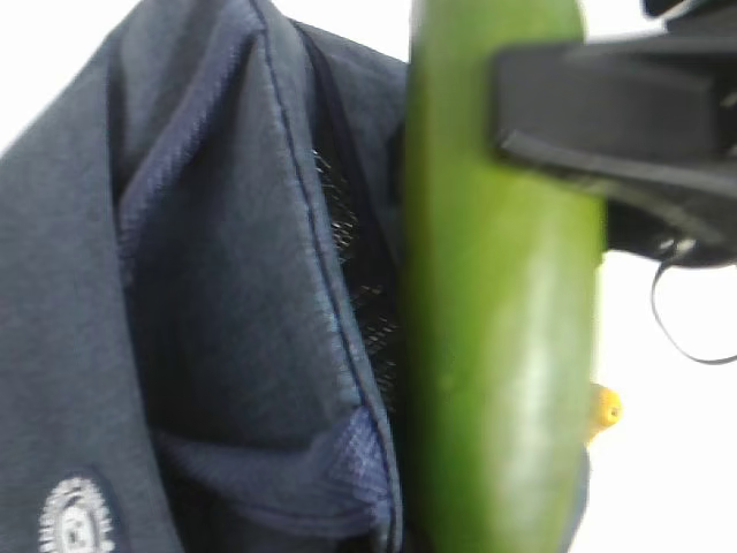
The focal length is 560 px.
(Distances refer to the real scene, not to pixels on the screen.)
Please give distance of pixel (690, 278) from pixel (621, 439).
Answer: 0.292 meters
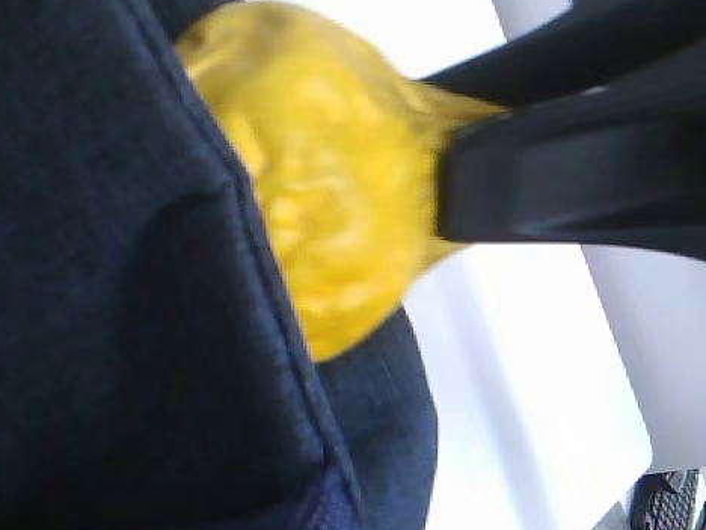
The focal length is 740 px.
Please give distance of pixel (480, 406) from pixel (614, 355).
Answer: 0.309 meters
